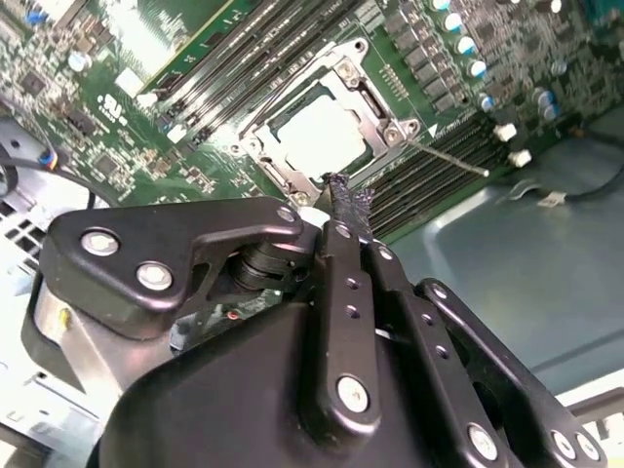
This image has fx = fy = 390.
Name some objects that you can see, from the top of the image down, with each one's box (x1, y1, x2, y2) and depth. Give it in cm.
- green motherboard: [0, 0, 624, 225], 20.9 cm
- black memory slot: [161, 0, 288, 108], 20.9 cm
- black memory slot: [168, 1, 304, 118], 21.4 cm
- black cable: [573, 129, 624, 151], 20.1 cm
- black cable: [0, 145, 118, 207], 25.1 cm
- black cable: [566, 166, 624, 203], 18.8 cm

